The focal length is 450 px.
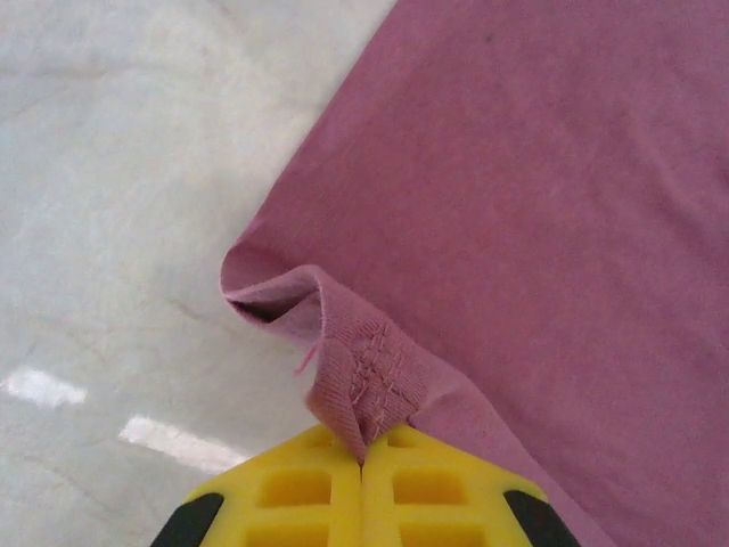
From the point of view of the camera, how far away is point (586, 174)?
197 mm

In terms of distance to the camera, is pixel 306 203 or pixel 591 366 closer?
pixel 306 203

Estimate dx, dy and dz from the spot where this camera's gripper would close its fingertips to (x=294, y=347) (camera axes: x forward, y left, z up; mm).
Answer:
(77, 25, 8)

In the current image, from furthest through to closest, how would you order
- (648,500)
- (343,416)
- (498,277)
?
(648,500) > (498,277) > (343,416)

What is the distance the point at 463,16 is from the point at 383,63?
0.038m

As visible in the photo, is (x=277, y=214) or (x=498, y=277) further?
(x=498, y=277)

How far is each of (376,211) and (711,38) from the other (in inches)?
7.16

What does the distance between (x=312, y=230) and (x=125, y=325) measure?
0.237 feet

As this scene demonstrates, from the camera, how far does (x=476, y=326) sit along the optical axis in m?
0.191

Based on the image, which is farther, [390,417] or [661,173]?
[661,173]

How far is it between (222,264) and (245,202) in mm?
23

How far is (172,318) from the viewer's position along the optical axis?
0.156 metres

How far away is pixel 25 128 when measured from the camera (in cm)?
13.5

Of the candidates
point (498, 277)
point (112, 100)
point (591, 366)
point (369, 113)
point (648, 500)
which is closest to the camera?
point (112, 100)

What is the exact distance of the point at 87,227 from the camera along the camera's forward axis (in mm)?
144

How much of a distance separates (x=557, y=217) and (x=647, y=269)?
6.0cm

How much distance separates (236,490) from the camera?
0.209 ft

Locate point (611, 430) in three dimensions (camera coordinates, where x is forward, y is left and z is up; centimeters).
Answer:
(22.1, -12.7, -7.8)

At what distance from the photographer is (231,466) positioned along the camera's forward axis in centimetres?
17.0

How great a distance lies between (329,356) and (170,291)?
3.82 inches

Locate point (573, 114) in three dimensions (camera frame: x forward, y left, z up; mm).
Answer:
(190, -92, 69)

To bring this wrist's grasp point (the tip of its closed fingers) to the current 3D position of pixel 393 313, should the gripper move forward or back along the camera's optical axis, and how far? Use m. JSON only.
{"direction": "forward", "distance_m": 0.086}

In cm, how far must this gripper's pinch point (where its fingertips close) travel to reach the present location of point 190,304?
9.1

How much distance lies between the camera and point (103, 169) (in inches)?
5.63

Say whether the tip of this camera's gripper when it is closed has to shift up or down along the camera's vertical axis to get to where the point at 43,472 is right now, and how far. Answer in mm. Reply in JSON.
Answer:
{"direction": "down", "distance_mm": 32}

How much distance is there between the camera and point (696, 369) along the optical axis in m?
0.230

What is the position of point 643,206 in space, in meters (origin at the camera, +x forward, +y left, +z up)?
(0.209, -0.134, 0.032)
